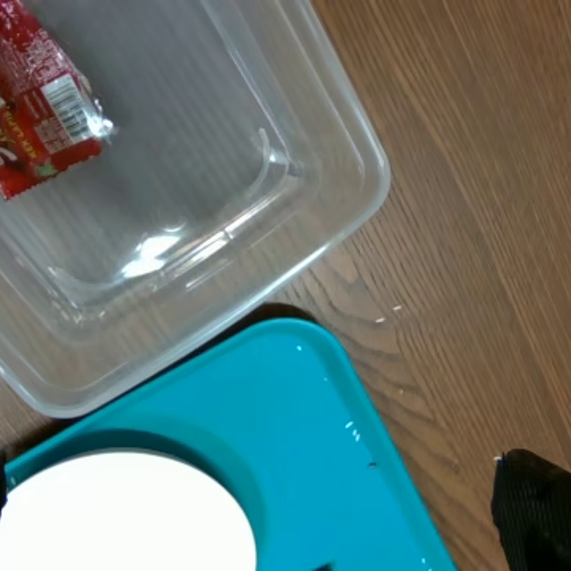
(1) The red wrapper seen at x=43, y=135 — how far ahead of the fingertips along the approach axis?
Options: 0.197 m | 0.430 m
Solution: 0.197 m
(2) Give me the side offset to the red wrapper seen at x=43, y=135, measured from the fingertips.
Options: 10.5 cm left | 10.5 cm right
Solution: 10.5 cm left
